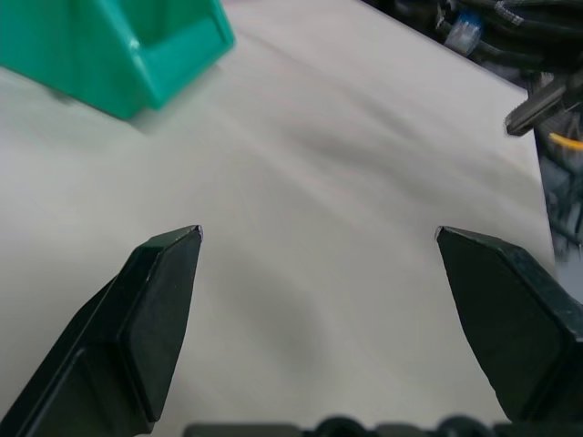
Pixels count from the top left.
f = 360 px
So which is further, point <205, 19> or point <114, 35>?
Answer: point <205, 19>
Is point <60, 42> nearer the camera than point <508, 406> is?
Answer: no
Is the camera closer to point <522, 183> than to point <317, 330>?
Answer: no
Tell me the distance from the camera to point <309, 298>. Report lengths in cm.
Answer: roughly 16.2 cm
what is distance between point <508, 406> and point <309, 298>
Report lengths in cm.
Answer: roughly 9.9 cm
